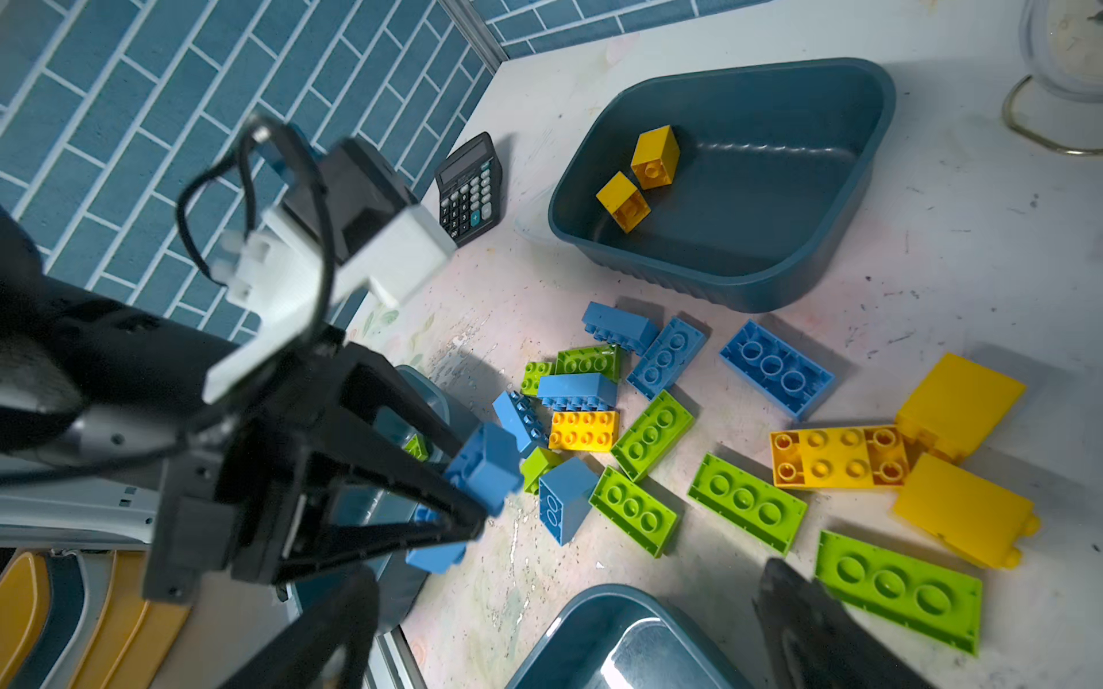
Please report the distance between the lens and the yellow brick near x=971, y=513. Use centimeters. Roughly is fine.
18cm
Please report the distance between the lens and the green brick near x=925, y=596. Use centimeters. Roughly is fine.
19cm
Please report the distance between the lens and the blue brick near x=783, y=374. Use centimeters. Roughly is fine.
25cm
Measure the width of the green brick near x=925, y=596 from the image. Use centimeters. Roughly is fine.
3cm
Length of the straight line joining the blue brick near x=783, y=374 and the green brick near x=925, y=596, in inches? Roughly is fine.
5in
